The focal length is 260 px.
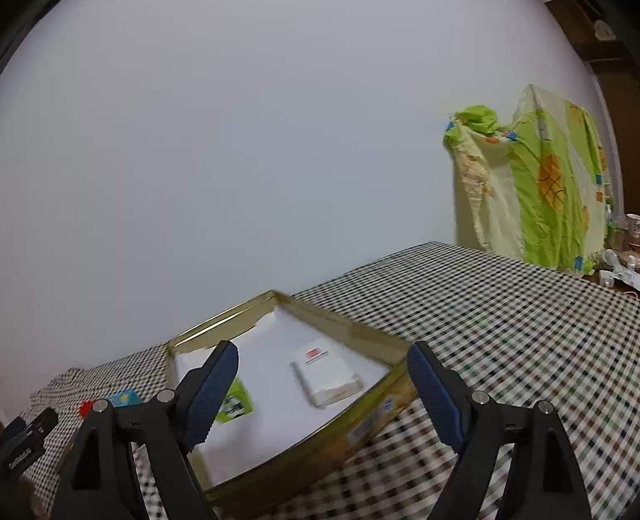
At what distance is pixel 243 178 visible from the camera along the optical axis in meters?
0.413

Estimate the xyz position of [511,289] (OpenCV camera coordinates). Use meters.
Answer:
(0.266, 0.038, 0.280)

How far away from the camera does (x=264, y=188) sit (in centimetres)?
42.8

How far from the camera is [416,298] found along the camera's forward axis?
1.143 feet

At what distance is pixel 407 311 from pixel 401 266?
6.77 inches

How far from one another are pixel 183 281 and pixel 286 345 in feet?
0.776

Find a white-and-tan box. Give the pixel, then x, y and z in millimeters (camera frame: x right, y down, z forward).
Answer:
[327, 373], at (6, 101, 213)

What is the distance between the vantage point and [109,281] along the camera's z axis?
0.366 meters

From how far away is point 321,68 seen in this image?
399 millimetres

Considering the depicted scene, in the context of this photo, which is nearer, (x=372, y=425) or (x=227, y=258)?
(x=372, y=425)

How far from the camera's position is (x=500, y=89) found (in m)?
0.551

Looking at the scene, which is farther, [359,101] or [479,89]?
[479,89]

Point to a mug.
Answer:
[634, 225]

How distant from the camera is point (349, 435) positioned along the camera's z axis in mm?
140

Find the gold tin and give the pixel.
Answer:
(395, 387)

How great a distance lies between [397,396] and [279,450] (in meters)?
0.108

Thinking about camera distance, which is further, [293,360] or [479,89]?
[479,89]

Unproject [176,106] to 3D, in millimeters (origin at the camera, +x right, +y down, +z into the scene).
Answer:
(-253, -275, 337)

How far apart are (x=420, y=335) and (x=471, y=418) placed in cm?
22.4

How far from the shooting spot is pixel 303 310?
32.0 centimetres
